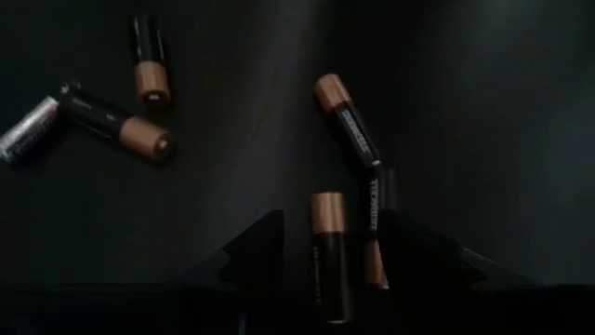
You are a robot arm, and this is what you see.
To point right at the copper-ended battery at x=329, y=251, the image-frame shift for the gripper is down.
